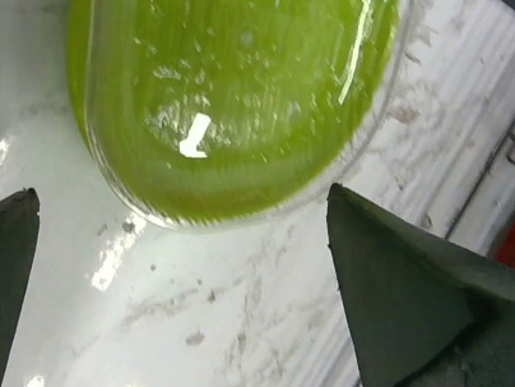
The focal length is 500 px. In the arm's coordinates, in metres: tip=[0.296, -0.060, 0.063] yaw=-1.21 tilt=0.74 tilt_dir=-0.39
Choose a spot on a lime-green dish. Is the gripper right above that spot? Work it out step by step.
Lime-green dish: at (240, 10)
Where the gripper would land: (135, 165)
Offset right in the image ≈ 0.044 m
Offset up in the image ≈ 0.050 m
Image right, in the arm's axes = (cos(yaw), sin(yaw)) = (cos(-1.21), sin(-1.21)) = (0.353, -0.936)
Image up, in the arm's axes = (-sin(yaw), cos(yaw)) = (0.936, 0.353)
Move = offset right × image right + offset up × image up = 0.044 × (0.353, -0.936) + 0.050 × (0.936, 0.353) = (0.062, -0.024) m
Goal = tip + move = (0.296, -0.060) + (0.062, -0.024) = (0.358, -0.084) m
Length of the move = √(0.062² + (-0.024)²) = 0.066 m
Lined up (within 0.02 m)? 0.066 ≥ 0.02, so no
